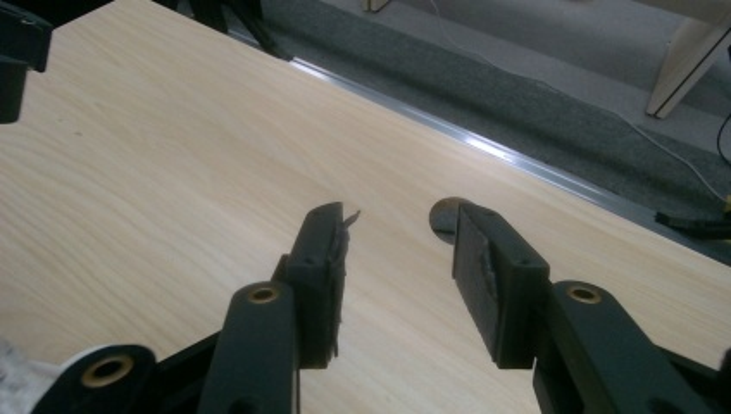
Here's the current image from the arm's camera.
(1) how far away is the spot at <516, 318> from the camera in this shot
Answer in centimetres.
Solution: 7.3 centimetres
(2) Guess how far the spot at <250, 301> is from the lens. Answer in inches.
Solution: 2.6 inches
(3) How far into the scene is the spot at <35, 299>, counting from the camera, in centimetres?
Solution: 28.1 centimetres
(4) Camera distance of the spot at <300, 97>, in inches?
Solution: 16.2 inches
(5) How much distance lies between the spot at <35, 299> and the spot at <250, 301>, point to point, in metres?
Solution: 0.319 metres
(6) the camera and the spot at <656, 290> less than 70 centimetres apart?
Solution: yes
